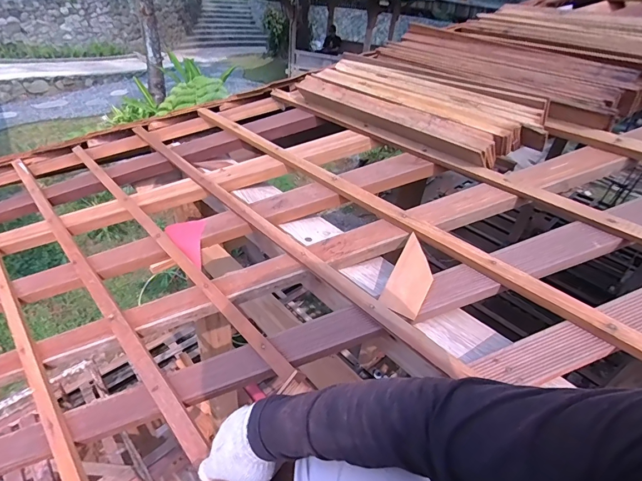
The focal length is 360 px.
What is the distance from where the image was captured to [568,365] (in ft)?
1.95

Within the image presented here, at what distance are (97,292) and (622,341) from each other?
1.09 meters

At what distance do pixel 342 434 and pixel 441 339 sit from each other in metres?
0.36

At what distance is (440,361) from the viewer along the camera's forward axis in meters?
0.61

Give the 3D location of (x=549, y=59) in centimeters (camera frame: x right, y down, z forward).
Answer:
(55.8, -44.5, 89.7)

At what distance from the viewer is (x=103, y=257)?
1.02 meters

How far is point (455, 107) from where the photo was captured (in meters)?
0.88

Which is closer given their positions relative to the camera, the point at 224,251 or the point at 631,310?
the point at 631,310

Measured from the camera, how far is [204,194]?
3.598 ft

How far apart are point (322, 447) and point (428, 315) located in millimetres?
357

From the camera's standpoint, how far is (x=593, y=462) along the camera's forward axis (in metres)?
0.23

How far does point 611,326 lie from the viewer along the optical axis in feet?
1.88

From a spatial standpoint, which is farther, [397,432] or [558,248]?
[558,248]

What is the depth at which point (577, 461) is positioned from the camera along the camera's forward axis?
0.794ft

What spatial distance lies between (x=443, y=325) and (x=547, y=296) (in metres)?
0.19

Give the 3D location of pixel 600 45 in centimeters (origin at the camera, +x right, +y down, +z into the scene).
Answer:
(68.0, -47.7, 89.6)

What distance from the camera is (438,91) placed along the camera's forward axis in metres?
0.93

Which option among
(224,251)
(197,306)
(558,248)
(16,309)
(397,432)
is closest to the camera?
(397,432)

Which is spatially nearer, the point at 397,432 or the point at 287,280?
the point at 397,432

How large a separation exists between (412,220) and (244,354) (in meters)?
0.45

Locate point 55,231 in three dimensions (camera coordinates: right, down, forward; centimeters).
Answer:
(-83.4, -2.7, 111.4)

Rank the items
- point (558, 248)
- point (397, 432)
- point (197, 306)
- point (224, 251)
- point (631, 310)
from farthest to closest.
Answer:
point (224, 251)
point (197, 306)
point (558, 248)
point (631, 310)
point (397, 432)

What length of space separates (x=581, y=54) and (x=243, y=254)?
129.9 centimetres
